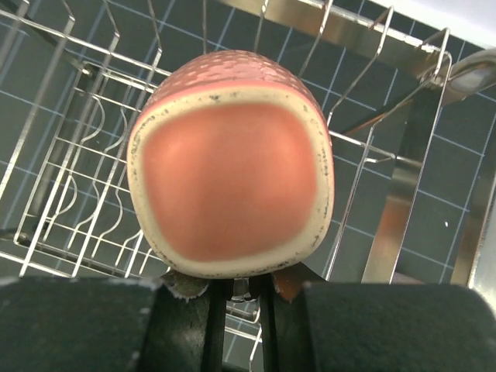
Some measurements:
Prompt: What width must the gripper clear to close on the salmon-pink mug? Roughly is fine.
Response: 49mm

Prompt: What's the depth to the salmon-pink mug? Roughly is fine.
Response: 71mm

